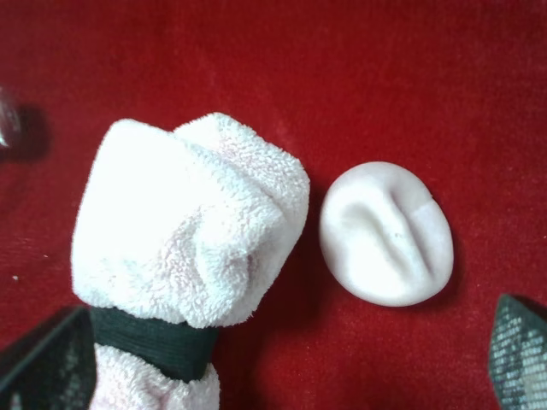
(1) Roughly how far is the point at column 229, row 159 from the point at column 40, row 115 in the actual scene?
A) 27.6 centimetres B) 6.4 centimetres C) 13.3 centimetres
Solution: C
(2) Roughly how far is the point at column 106, row 66 from the point at column 140, row 370 in the actual scene?
A) 17.2 centimetres B) 5.8 centimetres C) 29.4 centimetres D) 10.0 centimetres
Solution: A
(3) Roughly how far is the point at column 311, row 394 from the point at column 495, row 219 in the actual scene?
A) 27.4 centimetres B) 112.0 centimetres C) 13.5 centimetres D) 55.4 centimetres
Solution: C
(4) What's nearer the camera in this picture, the point at column 311, row 394 or the point at column 140, row 370?
A) the point at column 140, row 370 B) the point at column 311, row 394
Solution: A
